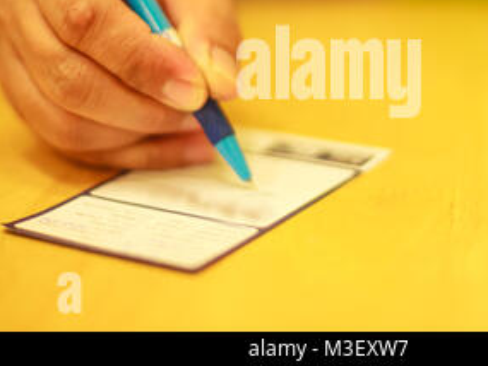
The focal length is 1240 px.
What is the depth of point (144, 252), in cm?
36.1
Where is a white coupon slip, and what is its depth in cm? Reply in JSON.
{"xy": [201, 200], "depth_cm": 39.6}
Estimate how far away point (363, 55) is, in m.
0.551
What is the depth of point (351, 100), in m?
0.495
